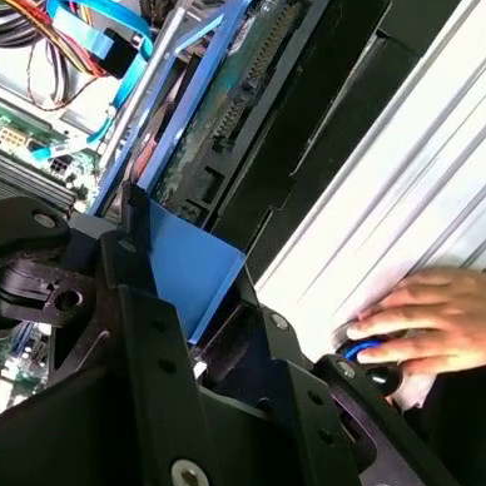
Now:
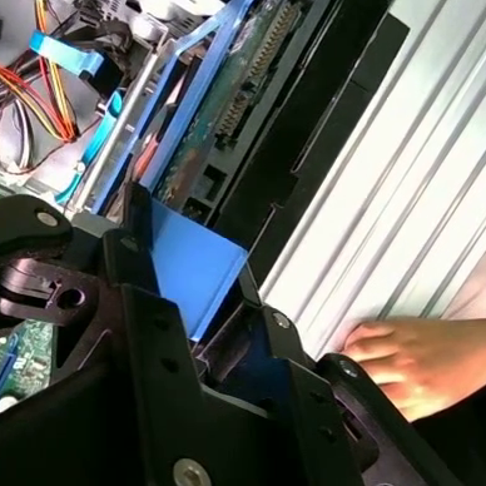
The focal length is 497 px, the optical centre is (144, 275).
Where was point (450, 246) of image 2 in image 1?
out of view
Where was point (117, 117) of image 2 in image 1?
[146, 62]
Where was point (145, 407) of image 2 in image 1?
on the gripper
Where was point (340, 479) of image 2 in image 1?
on the gripper
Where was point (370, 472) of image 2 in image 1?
on the gripper
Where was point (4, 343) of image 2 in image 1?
hidden
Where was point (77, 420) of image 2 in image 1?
on the gripper
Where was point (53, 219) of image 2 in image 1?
on the gripper
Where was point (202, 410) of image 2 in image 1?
on the gripper
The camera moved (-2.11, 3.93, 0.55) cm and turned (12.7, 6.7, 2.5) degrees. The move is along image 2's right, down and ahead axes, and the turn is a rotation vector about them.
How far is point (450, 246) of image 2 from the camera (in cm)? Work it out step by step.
In image 1: out of view, so can't triangulate
Depth ≈ 46.7 cm
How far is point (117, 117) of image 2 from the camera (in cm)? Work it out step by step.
In image 1: (146, 62)
Lens distortion: small
Without the rotation = (146, 62) rotated by (-12.7, -6.7, -2.5) degrees = (83, 183)
Parallax in y = 183 − 117 = 66 px
Pixels from centre = 183 − 275 = -92 px
Depth = (focal length × move down − pixels from centre × move ahead) / parallax = (497 × 3.93 − (-92) × 0.55) / 66 = (1953.21 − (-50.6)) / 66 = 2003.81 / 66 = 30.4 cm
